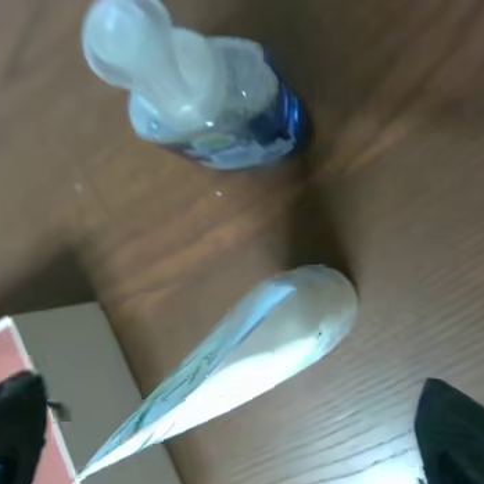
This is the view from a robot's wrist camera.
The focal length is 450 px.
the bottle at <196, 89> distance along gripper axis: 13 cm
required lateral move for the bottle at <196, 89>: left
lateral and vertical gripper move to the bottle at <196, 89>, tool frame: left: 1 cm / up: 5 cm
